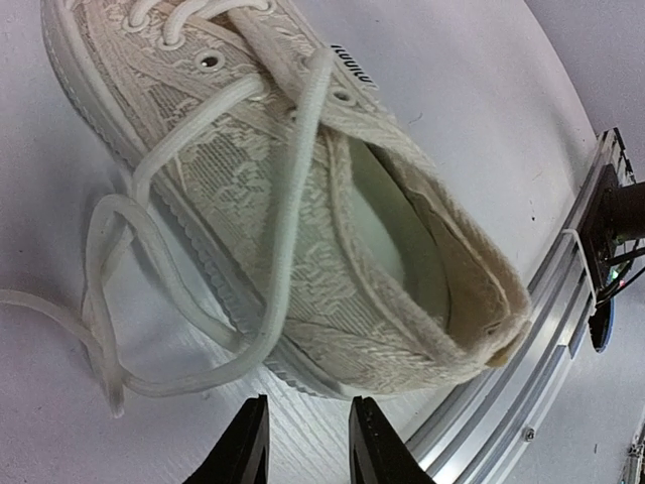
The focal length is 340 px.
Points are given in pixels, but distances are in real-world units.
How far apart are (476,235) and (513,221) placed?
16.6 centimetres

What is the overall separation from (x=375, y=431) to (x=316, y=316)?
3.2 cm

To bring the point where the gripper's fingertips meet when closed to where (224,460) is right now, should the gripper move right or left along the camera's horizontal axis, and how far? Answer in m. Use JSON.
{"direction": "left", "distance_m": 0.019}

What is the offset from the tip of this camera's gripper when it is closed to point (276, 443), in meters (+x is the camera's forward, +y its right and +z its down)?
(0.039, -0.017, 0.040)

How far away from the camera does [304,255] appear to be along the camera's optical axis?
8.2 cm

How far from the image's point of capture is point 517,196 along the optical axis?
23.5 cm

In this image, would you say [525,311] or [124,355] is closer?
[525,311]

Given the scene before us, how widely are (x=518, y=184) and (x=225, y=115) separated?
0.798 feet

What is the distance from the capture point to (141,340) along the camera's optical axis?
0.383ft

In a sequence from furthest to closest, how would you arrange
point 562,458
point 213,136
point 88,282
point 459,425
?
point 562,458 → point 459,425 → point 88,282 → point 213,136

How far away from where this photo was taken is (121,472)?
0.334 ft

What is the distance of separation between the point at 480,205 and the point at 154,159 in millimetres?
200

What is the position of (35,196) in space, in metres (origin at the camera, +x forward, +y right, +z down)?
(0.105, -0.110, -0.016)

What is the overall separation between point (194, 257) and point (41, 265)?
63 mm

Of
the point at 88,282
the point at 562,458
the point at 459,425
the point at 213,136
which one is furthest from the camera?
the point at 562,458

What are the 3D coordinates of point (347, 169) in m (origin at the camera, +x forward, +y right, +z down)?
(0.084, 0.008, -0.016)

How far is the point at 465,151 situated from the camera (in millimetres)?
212

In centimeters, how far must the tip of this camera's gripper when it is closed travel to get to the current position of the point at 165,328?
6.6

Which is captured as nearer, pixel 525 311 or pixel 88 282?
pixel 525 311

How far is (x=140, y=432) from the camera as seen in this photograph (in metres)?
0.109

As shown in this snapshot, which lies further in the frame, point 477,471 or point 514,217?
point 514,217

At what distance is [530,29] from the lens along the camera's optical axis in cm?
33.1

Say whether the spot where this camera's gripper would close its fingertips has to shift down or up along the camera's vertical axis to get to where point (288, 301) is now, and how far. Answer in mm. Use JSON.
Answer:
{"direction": "up", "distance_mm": 35}

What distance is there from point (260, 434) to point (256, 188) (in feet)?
0.210

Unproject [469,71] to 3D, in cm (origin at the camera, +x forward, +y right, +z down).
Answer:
(23.4, 12.4, -13.2)

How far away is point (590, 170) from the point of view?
0.333 meters

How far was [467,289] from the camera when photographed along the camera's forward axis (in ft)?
0.317
